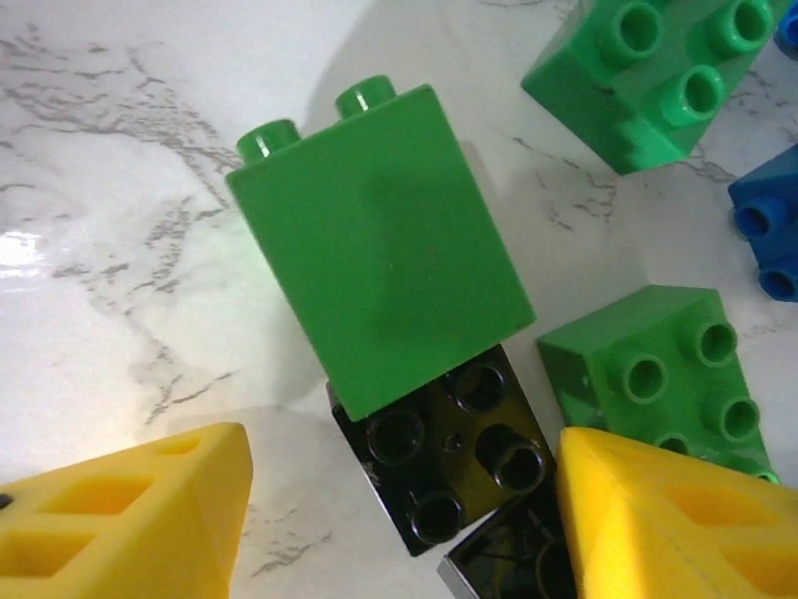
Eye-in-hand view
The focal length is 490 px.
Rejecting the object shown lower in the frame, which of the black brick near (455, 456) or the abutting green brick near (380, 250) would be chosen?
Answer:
the abutting green brick
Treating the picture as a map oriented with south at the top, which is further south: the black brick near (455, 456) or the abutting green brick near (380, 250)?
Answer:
the abutting green brick
